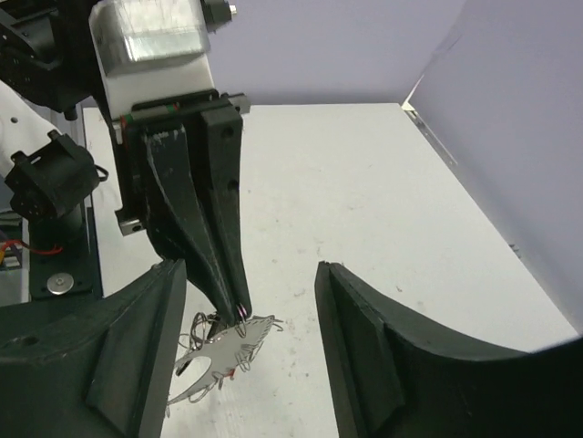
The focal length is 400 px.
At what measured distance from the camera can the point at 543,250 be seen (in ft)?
2.482

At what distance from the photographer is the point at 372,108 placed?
3.055 feet

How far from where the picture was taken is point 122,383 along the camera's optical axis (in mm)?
80

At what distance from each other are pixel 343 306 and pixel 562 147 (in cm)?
75.1

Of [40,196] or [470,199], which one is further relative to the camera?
[470,199]

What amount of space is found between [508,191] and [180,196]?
0.763 meters

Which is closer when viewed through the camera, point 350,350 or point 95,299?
point 350,350

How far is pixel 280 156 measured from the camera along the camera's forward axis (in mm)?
732

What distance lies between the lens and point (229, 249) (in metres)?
0.226

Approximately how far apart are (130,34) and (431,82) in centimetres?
90.0

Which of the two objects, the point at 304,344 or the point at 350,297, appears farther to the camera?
the point at 304,344

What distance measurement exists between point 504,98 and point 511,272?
1.073 ft

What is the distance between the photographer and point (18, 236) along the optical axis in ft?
1.571

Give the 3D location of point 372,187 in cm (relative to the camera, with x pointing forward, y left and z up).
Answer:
(75.4, -14.9, 5.9)

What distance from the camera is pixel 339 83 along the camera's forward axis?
0.876m

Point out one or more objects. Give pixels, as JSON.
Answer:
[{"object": "keyring", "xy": [224, 358]}]

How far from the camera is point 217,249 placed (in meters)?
0.226

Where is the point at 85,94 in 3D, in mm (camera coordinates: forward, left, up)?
(281, 154, 93)
